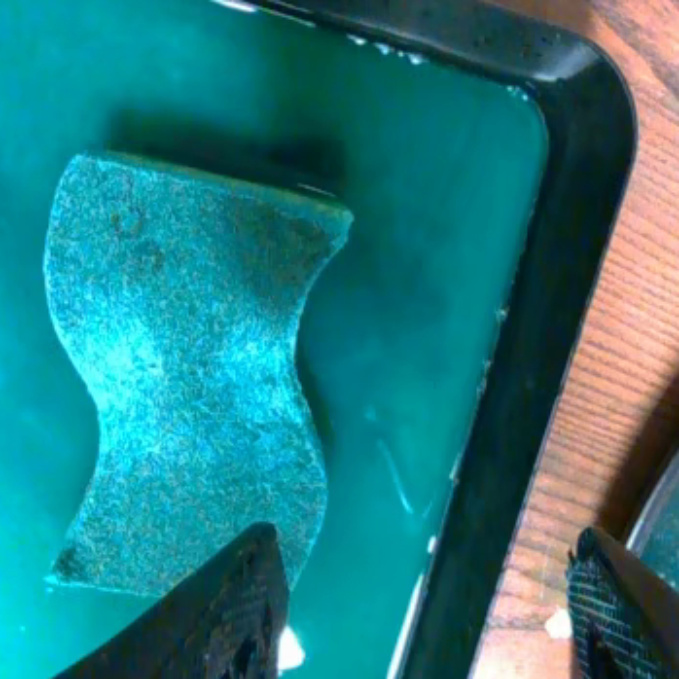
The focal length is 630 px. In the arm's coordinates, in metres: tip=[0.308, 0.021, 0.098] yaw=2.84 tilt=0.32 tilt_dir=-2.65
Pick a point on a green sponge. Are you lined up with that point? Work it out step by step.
Green sponge: pixel (191, 250)
Spot straight below the gripper: (344, 367)
Offset right in the picture ≈ -0.039 m
Offset up in the picture ≈ 0.039 m
Picture right, in the arm's axes = (cos(yaw), sin(yaw)) = (cos(2.84), sin(2.84)) = (-0.955, 0.297)
Picture up, in the arm's axes = (-sin(yaw), cos(yaw)) = (-0.297, -0.955)
Move = offset right × picture right + offset up × picture up = -0.039 × (-0.955, 0.297) + 0.039 × (-0.297, -0.955) = (0.026, -0.049) m
Goal = tip + move = (0.308, 0.021) + (0.026, -0.049) = (0.334, -0.028) m
Distance to move = √(0.026² + (-0.049)²) = 0.055 m
Lined up (within 0.02 m)? 0.055 ≥ 0.02, so no
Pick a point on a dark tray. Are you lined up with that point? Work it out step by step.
Dark tray: pixel (514, 51)
Spot straight below the gripper: (344, 367)
Offset right in the picture ≈ 0.046 m
Offset up in the picture ≈ 0.092 m
Picture right, in the arm's axes = (cos(yaw), sin(yaw)) = (cos(2.84), sin(2.84)) = (-0.955, 0.297)
Picture up, in the arm's axes = (-sin(yaw), cos(yaw)) = (-0.297, -0.955)
Move = offset right × picture right + offset up × picture up = 0.046 × (-0.955, 0.297) + 0.092 × (-0.297, -0.955) = (-0.071, -0.074) m
Goal = tip + move = (0.308, 0.021) + (-0.071, -0.074) = (0.237, -0.053) m
Distance to move = √((-0.071)² + (-0.074)²) = 0.103 m
Lined up (within 0.02 m)? 0.103 ≥ 0.02, so no
